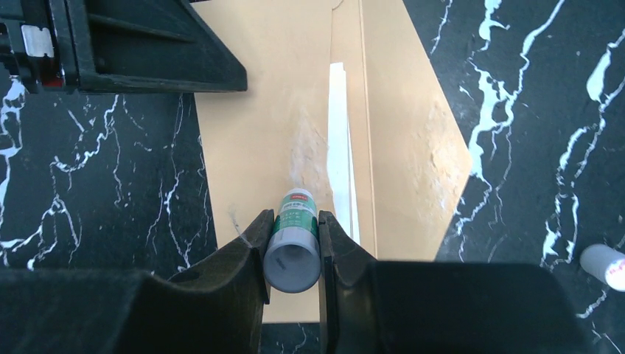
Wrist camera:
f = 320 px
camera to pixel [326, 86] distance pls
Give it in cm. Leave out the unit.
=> 19.7
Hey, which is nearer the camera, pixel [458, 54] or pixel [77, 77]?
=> pixel [77, 77]
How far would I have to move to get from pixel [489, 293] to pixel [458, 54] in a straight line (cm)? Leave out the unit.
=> 19.1
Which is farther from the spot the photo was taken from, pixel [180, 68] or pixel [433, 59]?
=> pixel [433, 59]
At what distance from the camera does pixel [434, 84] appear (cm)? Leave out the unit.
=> 18.2
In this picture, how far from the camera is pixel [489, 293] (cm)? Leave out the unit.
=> 3.2
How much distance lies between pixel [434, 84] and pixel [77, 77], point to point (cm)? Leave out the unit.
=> 17.0
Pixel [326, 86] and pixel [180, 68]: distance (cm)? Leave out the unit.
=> 8.6
